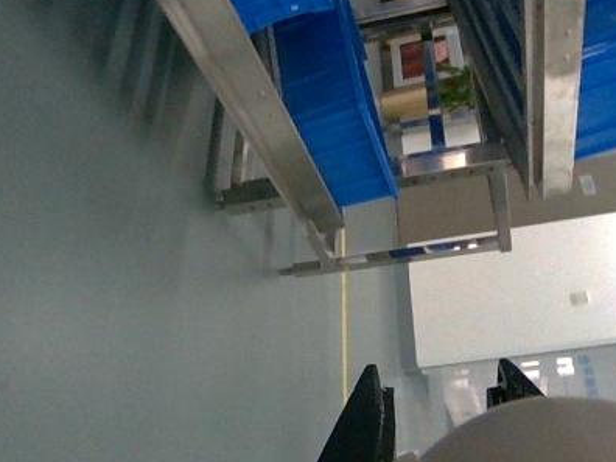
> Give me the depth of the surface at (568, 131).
About 122.8 centimeters
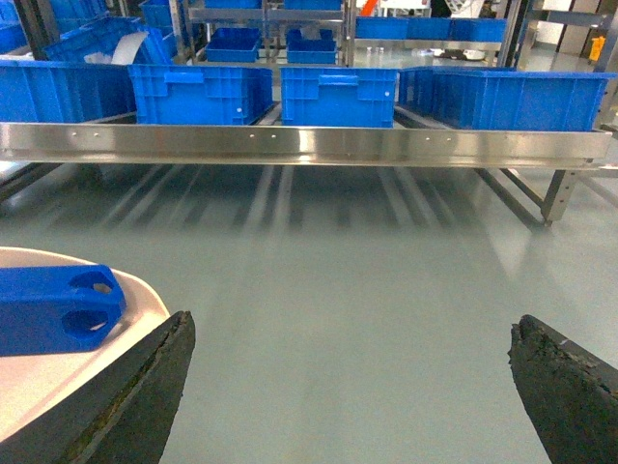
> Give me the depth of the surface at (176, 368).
About 8.9 centimeters
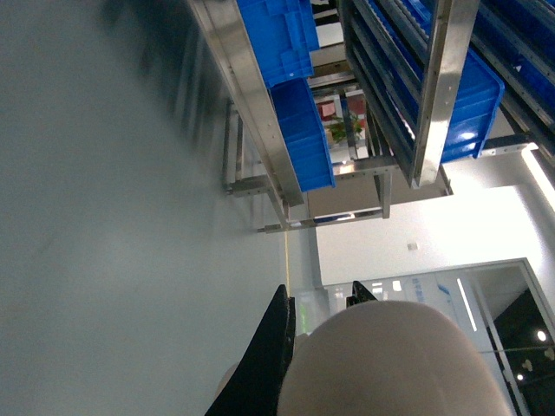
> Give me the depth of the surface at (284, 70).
About 99.8 centimeters
